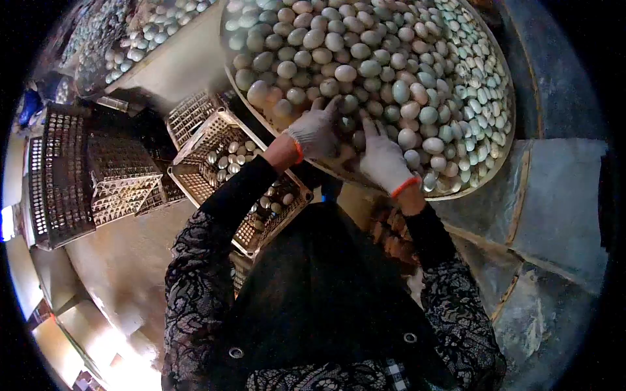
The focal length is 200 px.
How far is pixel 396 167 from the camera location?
0.341 m

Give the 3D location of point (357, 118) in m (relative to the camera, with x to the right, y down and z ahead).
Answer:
(0.103, -0.177, 0.396)

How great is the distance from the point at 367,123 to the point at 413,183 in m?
0.147

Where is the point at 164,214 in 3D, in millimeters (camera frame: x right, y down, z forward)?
(-1126, 108, 1259)

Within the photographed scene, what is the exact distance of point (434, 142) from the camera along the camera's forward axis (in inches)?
15.10

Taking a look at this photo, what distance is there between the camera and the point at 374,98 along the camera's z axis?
39.1cm

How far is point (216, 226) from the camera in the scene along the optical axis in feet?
0.898

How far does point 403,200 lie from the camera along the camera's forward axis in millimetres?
340

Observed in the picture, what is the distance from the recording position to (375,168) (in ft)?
1.149

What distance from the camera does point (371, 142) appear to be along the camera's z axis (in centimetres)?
35.6

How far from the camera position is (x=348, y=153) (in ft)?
1.286

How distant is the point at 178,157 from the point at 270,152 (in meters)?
0.483

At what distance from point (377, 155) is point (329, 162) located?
9.5cm

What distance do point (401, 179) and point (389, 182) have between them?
0.024m

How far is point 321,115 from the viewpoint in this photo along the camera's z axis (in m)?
0.341

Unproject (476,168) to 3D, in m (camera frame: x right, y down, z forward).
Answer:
(0.474, -0.090, 0.414)
